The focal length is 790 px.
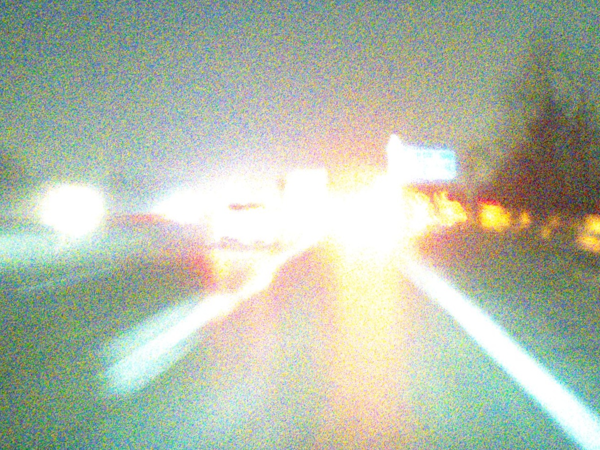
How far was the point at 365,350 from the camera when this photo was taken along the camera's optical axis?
851 cm

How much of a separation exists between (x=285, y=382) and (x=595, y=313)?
244 inches

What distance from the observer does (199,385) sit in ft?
22.9

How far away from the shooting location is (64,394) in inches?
265

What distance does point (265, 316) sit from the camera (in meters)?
11.0

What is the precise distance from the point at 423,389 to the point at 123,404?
2434 mm

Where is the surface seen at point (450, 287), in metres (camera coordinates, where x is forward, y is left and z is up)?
(15.06, -2.88, -1.15)

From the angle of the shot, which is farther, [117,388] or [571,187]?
[571,187]

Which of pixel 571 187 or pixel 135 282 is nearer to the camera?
pixel 135 282

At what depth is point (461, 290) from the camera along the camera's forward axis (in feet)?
47.9

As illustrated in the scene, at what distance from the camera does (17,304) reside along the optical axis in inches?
493

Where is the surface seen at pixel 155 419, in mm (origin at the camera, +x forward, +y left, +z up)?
(5992, 1058, -1360)

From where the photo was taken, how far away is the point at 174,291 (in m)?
14.0

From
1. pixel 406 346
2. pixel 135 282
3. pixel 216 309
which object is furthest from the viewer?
pixel 135 282

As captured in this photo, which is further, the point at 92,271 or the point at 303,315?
the point at 92,271

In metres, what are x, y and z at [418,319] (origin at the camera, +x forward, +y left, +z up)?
(10.76, -1.62, -1.23)

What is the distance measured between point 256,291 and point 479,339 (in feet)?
19.4

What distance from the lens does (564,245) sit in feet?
84.6

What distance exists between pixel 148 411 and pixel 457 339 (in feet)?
14.0

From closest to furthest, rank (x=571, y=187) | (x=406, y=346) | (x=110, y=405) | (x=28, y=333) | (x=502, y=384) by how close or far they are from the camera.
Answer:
(x=110, y=405)
(x=502, y=384)
(x=406, y=346)
(x=28, y=333)
(x=571, y=187)

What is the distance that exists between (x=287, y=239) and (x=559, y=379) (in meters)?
20.2

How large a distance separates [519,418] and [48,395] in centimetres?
377

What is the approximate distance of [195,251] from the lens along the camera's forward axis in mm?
26619
